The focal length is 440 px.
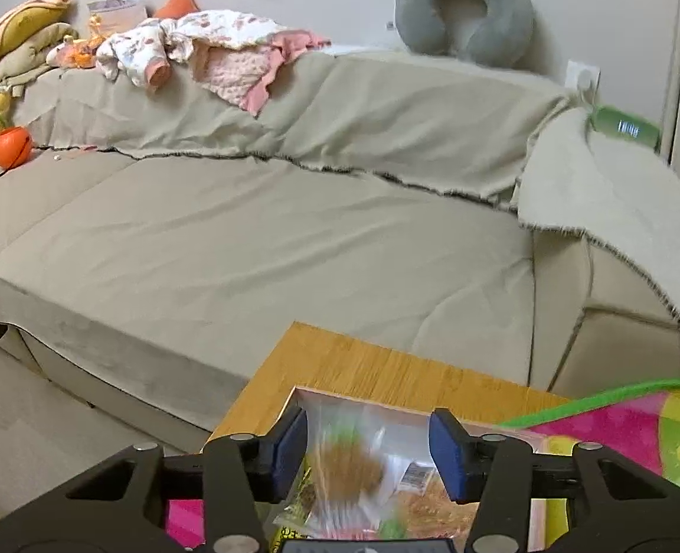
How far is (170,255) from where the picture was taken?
0.720 metres

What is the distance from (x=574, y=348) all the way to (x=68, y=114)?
157.5 cm

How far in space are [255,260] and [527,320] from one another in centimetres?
43.0

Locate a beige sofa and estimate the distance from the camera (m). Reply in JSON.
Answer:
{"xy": [252, 246], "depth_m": 0.732}

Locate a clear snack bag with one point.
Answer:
(353,469)

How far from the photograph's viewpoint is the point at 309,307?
0.617m

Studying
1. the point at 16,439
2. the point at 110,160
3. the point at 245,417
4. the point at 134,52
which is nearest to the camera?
the point at 245,417

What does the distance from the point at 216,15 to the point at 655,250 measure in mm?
1089

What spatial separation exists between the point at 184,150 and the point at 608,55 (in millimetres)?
1138

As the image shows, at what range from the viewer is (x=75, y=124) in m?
1.239

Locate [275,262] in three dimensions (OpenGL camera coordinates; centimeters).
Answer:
(-10.2, 2.3, -69.2)

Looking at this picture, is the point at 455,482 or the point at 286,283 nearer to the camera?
the point at 455,482

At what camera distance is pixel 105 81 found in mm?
1124

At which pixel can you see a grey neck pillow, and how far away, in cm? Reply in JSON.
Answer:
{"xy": [464, 10], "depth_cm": 89.5}

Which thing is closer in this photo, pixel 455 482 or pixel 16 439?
pixel 455 482

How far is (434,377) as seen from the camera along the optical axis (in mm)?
433

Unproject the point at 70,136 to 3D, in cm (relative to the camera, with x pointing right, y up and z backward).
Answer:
(-93.4, 49.9, -126.5)

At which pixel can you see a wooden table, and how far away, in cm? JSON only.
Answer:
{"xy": [360, 361], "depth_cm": 45.2}

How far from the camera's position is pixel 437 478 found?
292mm

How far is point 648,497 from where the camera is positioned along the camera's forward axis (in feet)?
0.193

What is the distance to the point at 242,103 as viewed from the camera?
1.011 m
